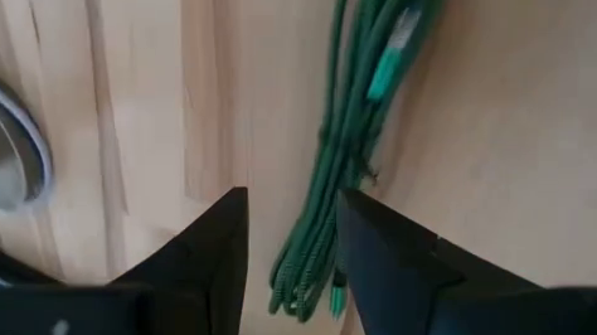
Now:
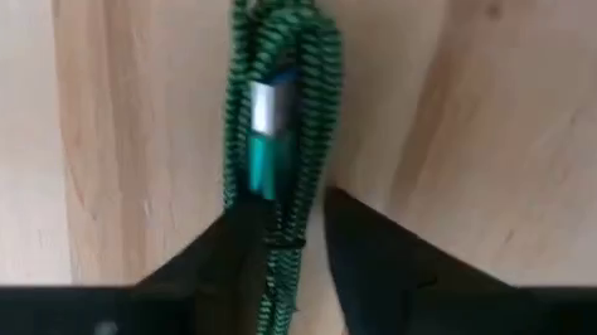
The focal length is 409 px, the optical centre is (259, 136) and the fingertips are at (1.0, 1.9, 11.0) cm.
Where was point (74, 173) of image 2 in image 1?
[188, 85]
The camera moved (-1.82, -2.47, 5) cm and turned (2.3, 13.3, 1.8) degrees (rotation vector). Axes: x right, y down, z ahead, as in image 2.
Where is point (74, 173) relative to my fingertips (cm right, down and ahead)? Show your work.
Same point in image 1: (188, 85)
Lens distortion: small
Without the rotation = (188, 85) rotated by (-2.3, -13.3, -1.8) degrees = (83, 103)
Shift in y = 103 − 173 = -70 px
Pixels from centre = 103 − 136 = -33 px
Depth = (focal length × move down − pixels from centre × move ahead) / shift = (409 × (-2.47) − (-33) × 5) / (-70) = (-1010.23 − (-165)) / (-70) = -845.23 / (-70) = 12.1 cm
Right of the camera = (x − centre x) × depth / focal length = (74 − 259) × 12.1 / 409 = -5.5 cm
Down from the camera = (y − centre y) × depth / focal length = (173 − 136) × 12.1 / 409 = 1.1 cm
Offset = (right, down, depth) − fingertips = (-5.5, 1.1, 12.1) − (1.0, 1.9, 11.0) = (-6.5, -0.8, 1.1) cm
Between the fingers? no
